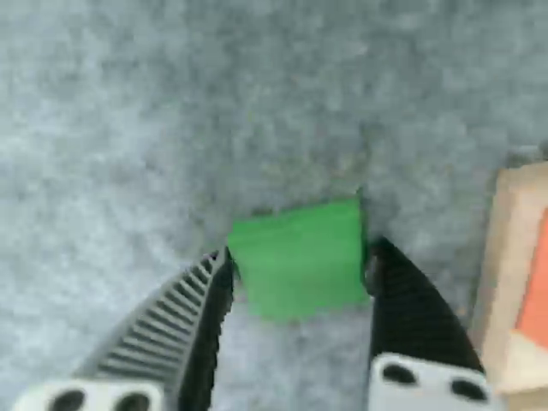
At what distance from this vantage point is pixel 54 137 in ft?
0.347

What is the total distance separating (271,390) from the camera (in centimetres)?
15.0

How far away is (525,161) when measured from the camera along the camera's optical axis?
11.3cm

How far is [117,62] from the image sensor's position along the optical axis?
0.101 metres

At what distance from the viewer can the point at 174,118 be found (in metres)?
0.105

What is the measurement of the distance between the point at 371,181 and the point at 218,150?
0.148 ft

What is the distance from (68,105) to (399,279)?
99 mm

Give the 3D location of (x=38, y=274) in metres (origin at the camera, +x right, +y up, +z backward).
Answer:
(-0.070, -0.023, -0.121)

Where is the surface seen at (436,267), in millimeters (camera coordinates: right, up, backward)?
(56, -22, -127)

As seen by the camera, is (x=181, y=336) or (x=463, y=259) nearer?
(x=181, y=336)

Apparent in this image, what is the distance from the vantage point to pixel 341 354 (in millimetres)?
136

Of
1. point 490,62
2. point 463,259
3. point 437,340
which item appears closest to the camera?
point 437,340

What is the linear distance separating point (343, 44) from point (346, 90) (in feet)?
0.037

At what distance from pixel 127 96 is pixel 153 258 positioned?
46 millimetres

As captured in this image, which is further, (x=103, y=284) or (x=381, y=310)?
(x=103, y=284)

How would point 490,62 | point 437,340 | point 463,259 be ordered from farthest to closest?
point 463,259
point 490,62
point 437,340

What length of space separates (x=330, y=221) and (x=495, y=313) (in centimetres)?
6.1

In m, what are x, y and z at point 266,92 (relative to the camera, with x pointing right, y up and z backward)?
(0.000, 0.029, -0.102)

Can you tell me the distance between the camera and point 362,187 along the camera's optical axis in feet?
0.377

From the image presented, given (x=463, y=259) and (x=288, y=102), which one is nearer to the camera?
(x=288, y=102)

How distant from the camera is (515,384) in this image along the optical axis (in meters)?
0.141

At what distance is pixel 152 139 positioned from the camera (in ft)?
0.350

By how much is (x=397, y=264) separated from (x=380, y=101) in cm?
4.5
